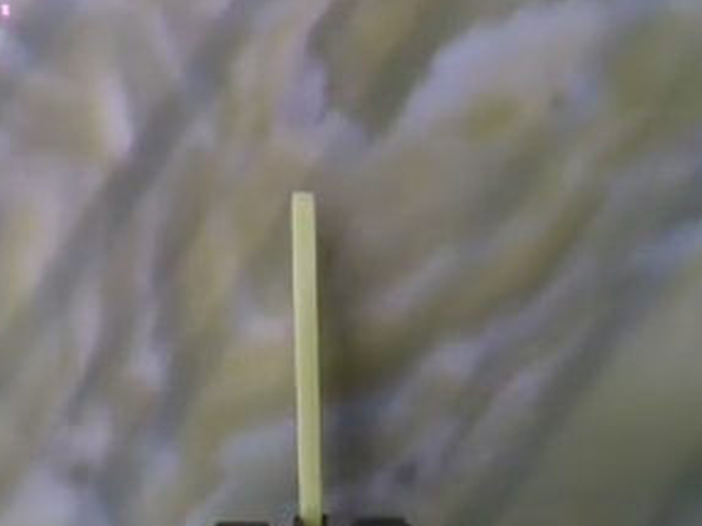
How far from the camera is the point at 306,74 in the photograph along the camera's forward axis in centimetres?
27.0

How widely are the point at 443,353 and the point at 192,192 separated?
0.074 metres

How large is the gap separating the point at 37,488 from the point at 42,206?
0.069 metres

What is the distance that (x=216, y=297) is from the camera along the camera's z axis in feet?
0.890

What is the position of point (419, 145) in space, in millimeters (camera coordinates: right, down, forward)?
(17, -29, 272)

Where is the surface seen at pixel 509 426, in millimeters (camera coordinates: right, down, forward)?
(39, 41, 276)

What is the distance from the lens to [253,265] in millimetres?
271

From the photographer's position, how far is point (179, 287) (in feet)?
0.888

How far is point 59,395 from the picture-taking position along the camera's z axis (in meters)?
0.270

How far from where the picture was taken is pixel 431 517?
0.907 feet

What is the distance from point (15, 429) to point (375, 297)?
0.094 m

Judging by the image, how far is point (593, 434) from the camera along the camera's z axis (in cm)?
27.7

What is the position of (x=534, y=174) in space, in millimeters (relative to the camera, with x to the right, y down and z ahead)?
(45, -22, 273)

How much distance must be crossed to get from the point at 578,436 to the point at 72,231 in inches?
5.31

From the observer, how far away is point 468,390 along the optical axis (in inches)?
10.84

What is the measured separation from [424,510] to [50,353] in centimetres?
10.0

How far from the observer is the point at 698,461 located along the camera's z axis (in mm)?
279

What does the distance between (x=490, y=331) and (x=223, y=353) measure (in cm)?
6.6
